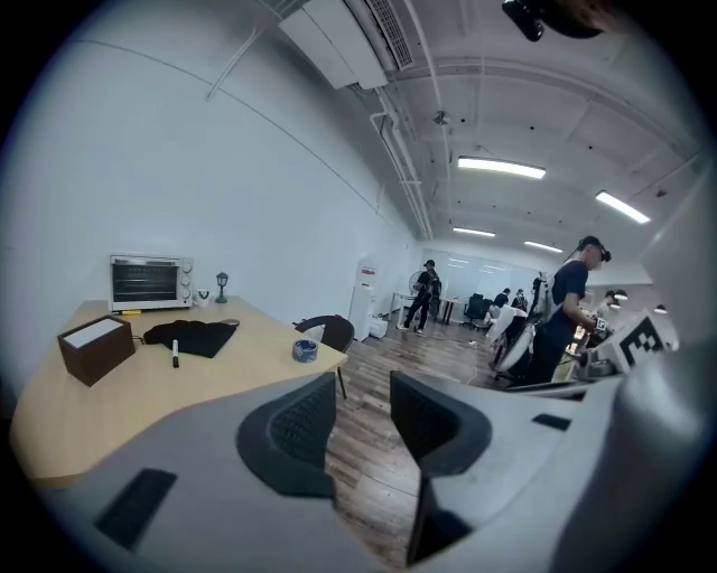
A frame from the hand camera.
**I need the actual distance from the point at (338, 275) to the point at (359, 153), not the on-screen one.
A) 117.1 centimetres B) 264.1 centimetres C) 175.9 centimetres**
C

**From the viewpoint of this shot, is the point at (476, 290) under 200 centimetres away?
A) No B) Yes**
A

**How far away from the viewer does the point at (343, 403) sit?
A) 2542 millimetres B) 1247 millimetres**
B

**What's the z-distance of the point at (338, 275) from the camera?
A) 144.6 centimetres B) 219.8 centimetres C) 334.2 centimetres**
B

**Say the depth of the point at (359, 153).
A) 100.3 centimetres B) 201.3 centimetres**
B

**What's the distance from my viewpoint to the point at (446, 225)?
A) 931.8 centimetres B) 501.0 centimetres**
B

